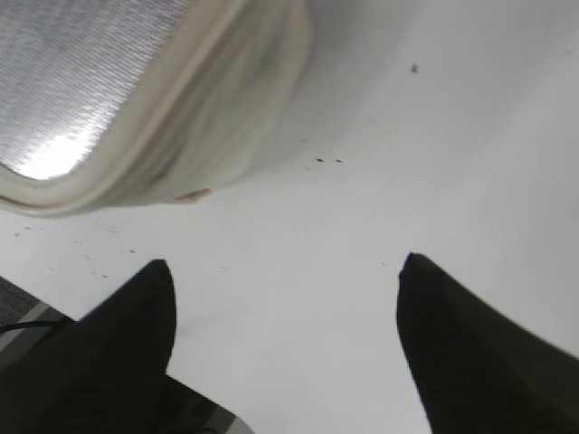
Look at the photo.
<question>What distance is the point at 493,383 from the camera at?</question>
<answer>about 7.1 cm</answer>
<question>farther from camera: the point at 441,119 than the point at 509,332? Write 1 for yes and 0 for no.</question>
<answer>1</answer>
<question>distance from camera to the point at 564,84?</question>
<answer>about 24.2 cm</answer>
<question>How far away does the point at 354,372 sit from the point where this was shot?</question>
<answer>about 26.9 cm</answer>
<question>Tell me how far it is between the point at 492,162 and the point at 354,372.</question>
<answer>about 14.7 cm</answer>
<question>At what distance from the camera does the point at 492,162 appear?</question>
<answer>about 25.0 cm</answer>
<question>Depth of the point at 110,279 from the viewer?</question>
<answer>about 29.1 cm</answer>
